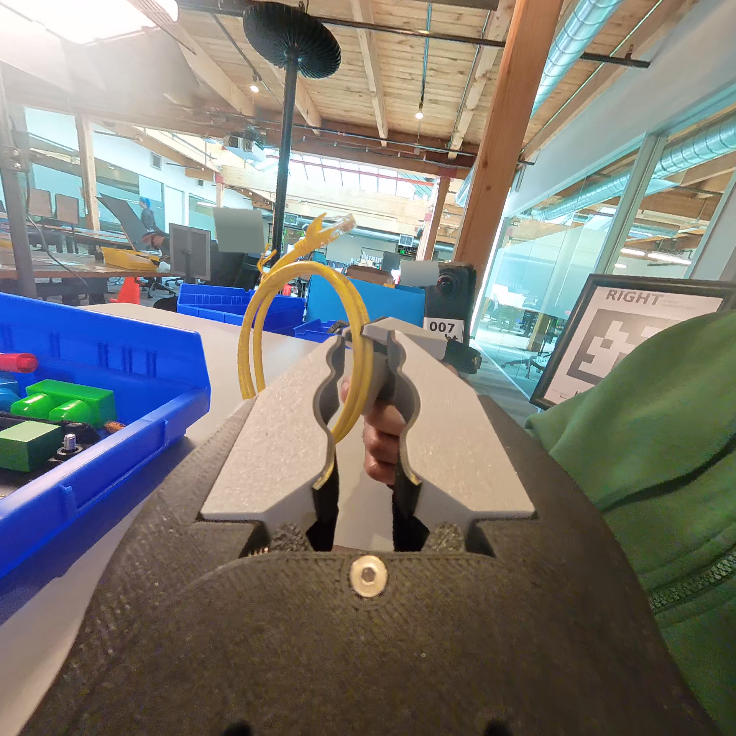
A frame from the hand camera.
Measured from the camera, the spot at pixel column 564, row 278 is 3.76 metres away.
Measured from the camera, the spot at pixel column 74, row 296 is 1.90 metres away.
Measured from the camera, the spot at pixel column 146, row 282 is 4.68 metres away.
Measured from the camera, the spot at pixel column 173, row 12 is 0.44 metres away.
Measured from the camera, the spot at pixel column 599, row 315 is 0.64 metres away.
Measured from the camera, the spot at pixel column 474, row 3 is 1.58 metres away.
